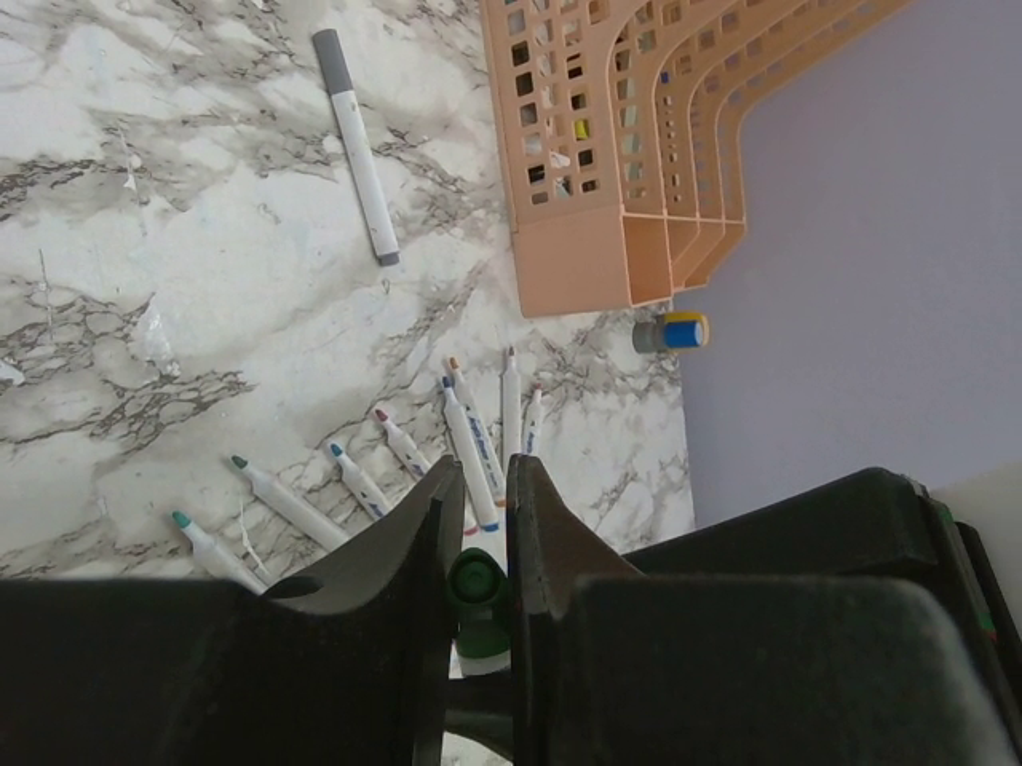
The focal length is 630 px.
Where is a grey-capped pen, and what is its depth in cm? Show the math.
Location: (355, 146)
Opposite edges: (323, 31), (391, 265)
Size in pixels = √((391 − 323)² + (265 − 31)²) = 244 px
Physical size ≈ 12.3 cm
Distance = focal length × physical size ÷ size in pixels = 630 × 12.3 ÷ 244 = 31.8 cm
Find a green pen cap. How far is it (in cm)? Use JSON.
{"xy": [475, 581], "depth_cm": 11.8}
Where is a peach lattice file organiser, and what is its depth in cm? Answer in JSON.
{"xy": [607, 146], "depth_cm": 41.0}
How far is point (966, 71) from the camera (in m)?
0.564
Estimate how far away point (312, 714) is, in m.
0.047
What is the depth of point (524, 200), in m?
0.453
